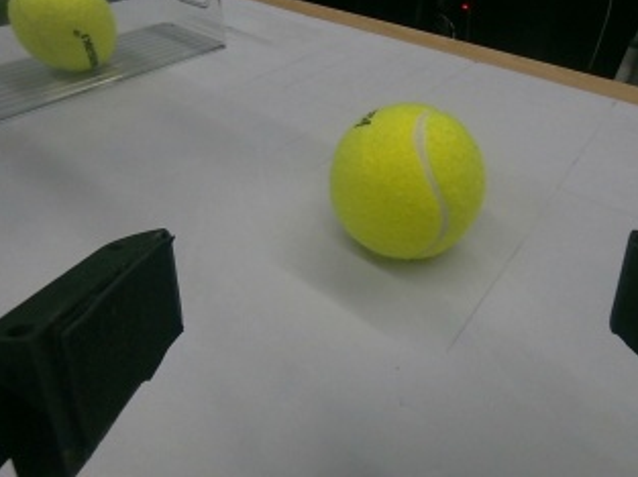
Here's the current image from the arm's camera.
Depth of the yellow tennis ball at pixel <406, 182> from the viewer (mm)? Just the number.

161

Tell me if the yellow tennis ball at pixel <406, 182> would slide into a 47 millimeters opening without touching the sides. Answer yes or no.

No

